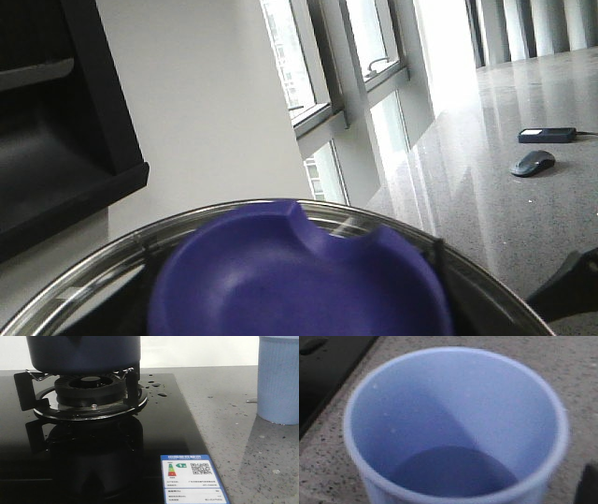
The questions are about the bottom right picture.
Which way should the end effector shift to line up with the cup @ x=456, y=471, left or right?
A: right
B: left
A: right

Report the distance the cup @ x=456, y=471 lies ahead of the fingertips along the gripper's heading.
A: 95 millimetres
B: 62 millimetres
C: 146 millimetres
A: 95 millimetres

